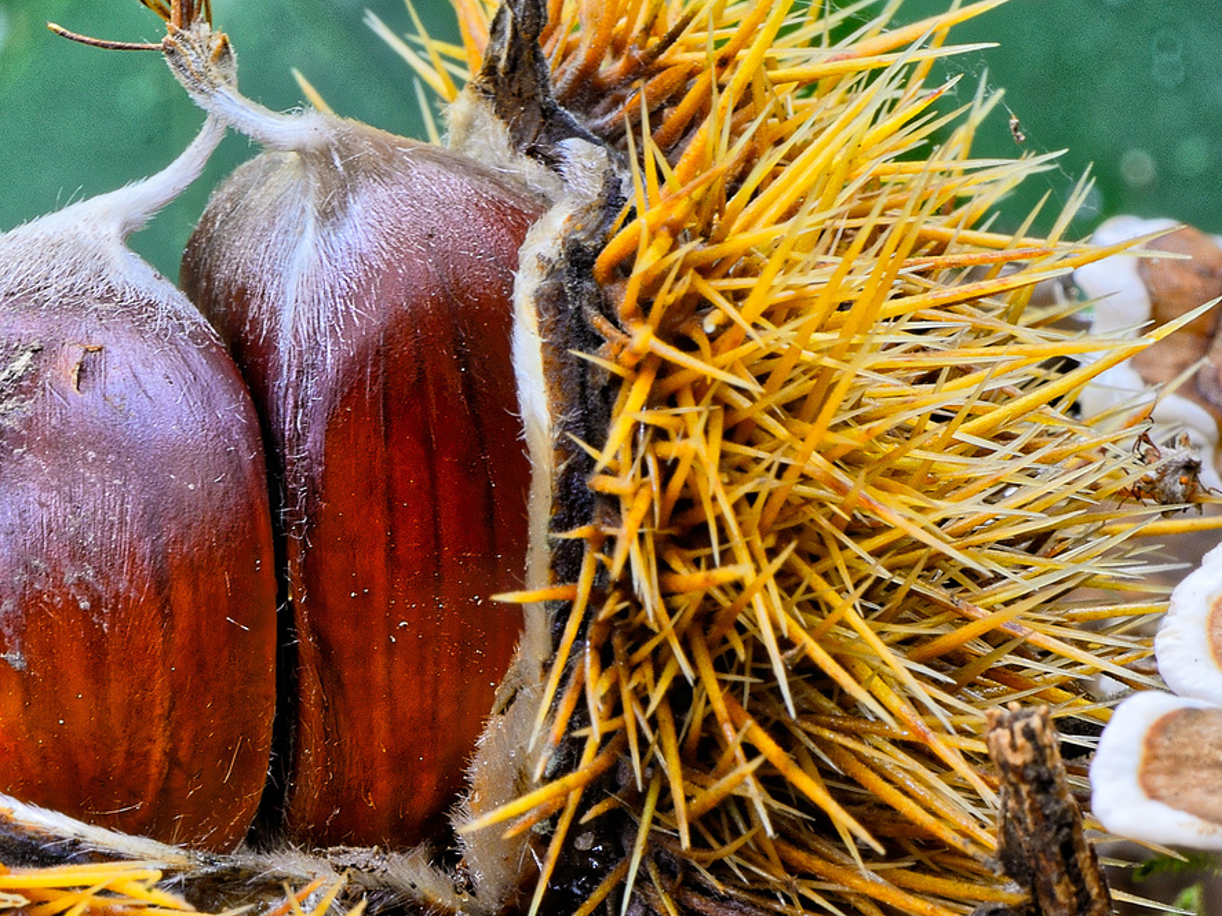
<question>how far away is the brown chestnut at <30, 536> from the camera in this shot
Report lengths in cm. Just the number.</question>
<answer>9.3</answer>
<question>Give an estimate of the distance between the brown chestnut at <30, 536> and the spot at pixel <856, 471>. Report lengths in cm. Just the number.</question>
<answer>3.7</answer>
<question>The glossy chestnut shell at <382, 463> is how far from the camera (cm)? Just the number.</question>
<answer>9.8</answer>
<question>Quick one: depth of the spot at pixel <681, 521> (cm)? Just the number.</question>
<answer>9.8</answer>
